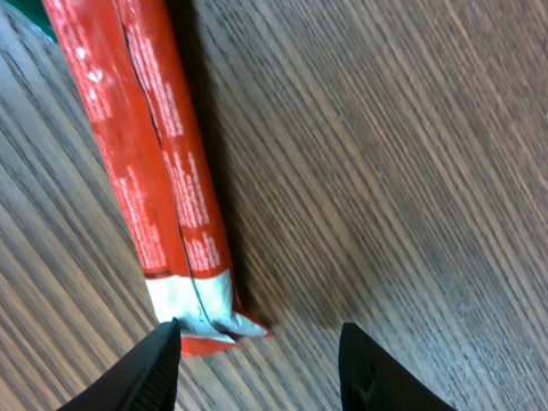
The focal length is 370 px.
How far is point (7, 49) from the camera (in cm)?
10.0
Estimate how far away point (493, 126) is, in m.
0.09
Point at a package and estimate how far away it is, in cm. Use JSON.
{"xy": [114, 33], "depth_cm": 8.4}
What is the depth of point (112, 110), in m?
0.09
